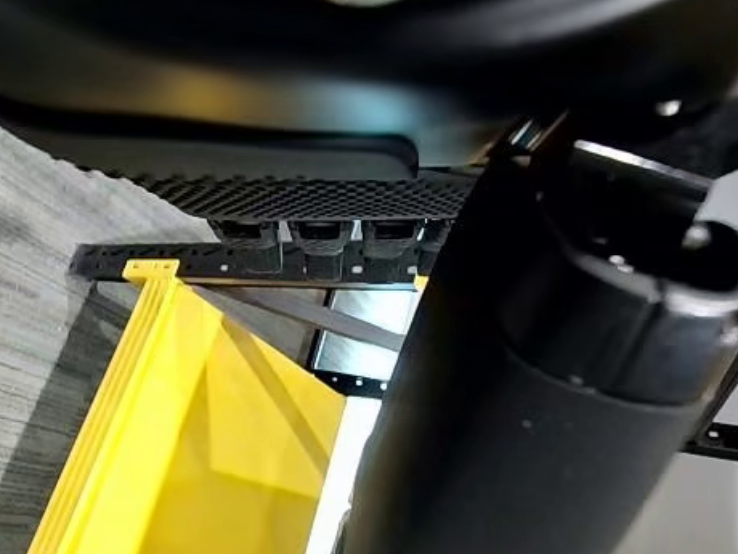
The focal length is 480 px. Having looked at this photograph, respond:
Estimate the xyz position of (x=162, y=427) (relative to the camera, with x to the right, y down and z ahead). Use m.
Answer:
(-0.213, 0.156, 0.487)

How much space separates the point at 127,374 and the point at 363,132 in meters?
0.487

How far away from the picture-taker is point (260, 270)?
496mm

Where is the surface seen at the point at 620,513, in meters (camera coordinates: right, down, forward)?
(0.031, 0.029, 0.059)

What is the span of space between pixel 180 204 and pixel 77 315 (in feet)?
2.305

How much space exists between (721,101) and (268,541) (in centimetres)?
73.0

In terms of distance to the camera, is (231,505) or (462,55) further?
(231,505)

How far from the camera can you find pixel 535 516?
0.192 feet

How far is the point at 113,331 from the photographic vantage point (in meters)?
0.732

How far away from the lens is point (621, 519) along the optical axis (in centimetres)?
5.9

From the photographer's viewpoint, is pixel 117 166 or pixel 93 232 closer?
pixel 117 166

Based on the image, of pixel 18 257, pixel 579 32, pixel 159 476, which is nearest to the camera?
pixel 579 32

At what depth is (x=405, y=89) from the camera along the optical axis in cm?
5.3

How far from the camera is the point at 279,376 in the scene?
2.171 ft

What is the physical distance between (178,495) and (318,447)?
0.913ft

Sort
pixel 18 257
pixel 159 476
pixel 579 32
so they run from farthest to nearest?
pixel 18 257, pixel 159 476, pixel 579 32

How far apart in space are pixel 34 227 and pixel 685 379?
738 millimetres

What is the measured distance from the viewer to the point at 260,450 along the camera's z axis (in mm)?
627

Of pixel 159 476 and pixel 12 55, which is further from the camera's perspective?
pixel 159 476

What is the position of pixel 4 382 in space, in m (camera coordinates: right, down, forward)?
(-0.464, 0.135, 0.599)

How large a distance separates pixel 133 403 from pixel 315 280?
214mm

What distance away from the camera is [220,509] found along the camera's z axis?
560mm

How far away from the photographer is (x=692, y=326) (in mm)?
49
